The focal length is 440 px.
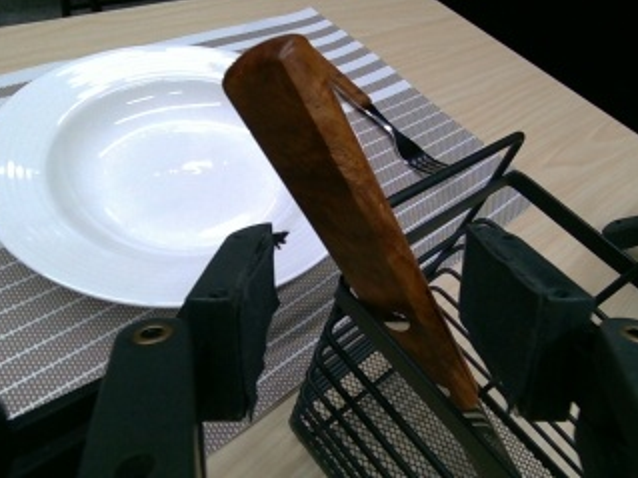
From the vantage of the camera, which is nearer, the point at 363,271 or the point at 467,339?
the point at 363,271

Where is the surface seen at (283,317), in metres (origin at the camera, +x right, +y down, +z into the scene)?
(-0.019, 0.042, 0.237)

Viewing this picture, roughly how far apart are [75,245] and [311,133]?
17.9 centimetres

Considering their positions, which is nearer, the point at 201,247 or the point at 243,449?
the point at 243,449

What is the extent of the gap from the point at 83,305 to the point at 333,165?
19.5 cm

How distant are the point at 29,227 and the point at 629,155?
1.538ft

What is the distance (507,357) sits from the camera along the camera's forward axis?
8.3 centimetres

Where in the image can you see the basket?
(367, 393)

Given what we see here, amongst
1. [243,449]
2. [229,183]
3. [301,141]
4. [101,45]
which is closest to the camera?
[301,141]

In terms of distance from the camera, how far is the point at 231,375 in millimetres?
79

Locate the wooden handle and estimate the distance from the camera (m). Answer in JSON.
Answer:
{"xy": [335, 179], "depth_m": 0.080}

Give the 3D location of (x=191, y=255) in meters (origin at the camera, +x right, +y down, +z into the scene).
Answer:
(-0.069, 0.009, 0.239)

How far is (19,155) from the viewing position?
0.23m

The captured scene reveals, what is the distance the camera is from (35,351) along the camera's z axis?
0.21 meters

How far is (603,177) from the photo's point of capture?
0.36 metres

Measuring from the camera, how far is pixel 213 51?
316mm

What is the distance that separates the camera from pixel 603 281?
29.1 centimetres

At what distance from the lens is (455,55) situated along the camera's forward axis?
44.7 centimetres
